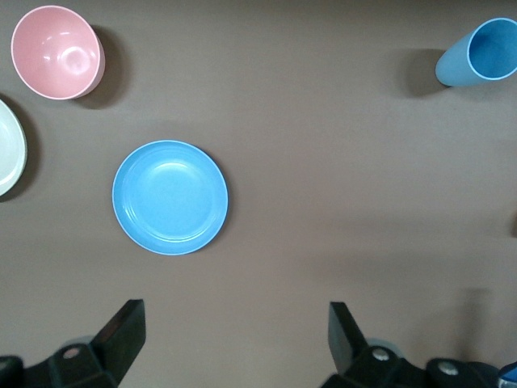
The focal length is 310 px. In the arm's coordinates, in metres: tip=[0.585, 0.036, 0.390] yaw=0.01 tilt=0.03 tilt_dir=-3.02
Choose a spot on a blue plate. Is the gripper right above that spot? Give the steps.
Blue plate: pixel (170, 186)
Spot straight below the gripper: (258, 202)
Offset right in the picture ≈ -0.155 m
Offset up in the picture ≈ 0.032 m
Picture right, in the arm's axes = (cos(yaw), sin(yaw)) = (cos(0.01), sin(0.01)) = (1.000, 0.010)
Picture up, in the arm's axes = (-sin(yaw), cos(yaw)) = (-0.010, 1.000)
Move = offset right · picture right + offset up · picture up = -0.155 · (1.000, 0.010) + 0.032 · (-0.010, 1.000) = (-0.155, 0.030) m
New position = tip + move = (0.585, 0.036) + (-0.155, 0.030) = (0.430, 0.066) m
Distance to move = √((-0.155)² + 0.030²) = 0.158 m
Lined up (within 0.02 m)? 0.158 ≥ 0.02, so no
